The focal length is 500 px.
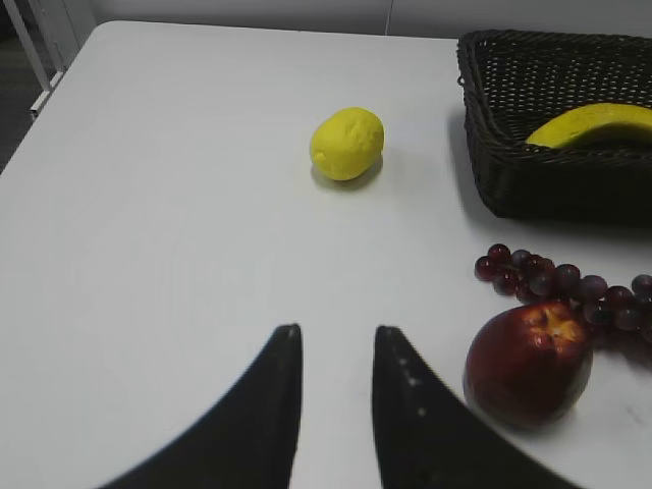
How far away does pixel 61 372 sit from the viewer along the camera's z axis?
1.141 feet

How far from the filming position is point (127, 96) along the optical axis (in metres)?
0.55

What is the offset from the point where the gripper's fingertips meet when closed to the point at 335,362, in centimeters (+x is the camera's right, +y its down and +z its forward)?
(0.4, 6.0, 23.5)

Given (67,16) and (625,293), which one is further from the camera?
(67,16)

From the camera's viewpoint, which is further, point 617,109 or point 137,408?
point 617,109

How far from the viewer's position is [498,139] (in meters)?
0.39

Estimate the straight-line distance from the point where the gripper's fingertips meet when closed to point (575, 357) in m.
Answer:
0.21

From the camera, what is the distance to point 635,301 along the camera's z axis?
1.145 feet

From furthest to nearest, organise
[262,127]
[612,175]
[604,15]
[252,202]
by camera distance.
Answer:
[604,15] > [262,127] > [252,202] > [612,175]

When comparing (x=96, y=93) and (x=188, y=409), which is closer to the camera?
(x=188, y=409)

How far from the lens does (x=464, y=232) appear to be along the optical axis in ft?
1.43

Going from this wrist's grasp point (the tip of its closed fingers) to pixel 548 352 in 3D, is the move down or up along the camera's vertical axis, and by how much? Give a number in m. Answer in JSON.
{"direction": "down", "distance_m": 0.034}

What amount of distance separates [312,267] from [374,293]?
55mm

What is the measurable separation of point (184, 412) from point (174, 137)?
286 millimetres

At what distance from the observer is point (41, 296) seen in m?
0.39

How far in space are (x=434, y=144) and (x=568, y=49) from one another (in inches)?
6.24

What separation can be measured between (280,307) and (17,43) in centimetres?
215.6

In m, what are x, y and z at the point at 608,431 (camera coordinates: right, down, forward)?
(0.184, 0.133, 0.329)

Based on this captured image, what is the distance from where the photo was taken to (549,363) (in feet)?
0.92

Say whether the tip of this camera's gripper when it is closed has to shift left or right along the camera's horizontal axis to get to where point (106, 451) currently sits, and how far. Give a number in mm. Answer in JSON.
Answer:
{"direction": "left", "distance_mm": 140}

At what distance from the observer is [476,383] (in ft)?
1.03

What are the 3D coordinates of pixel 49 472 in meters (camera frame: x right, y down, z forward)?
(-0.170, 0.150, 0.309)

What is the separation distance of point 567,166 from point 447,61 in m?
0.29

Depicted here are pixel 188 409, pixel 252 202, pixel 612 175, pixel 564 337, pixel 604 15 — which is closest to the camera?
pixel 564 337

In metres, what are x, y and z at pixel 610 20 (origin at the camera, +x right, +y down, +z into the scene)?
(0.374, -0.272, 0.664)

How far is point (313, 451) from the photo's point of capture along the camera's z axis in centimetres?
31.7

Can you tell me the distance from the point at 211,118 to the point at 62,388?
29.9cm
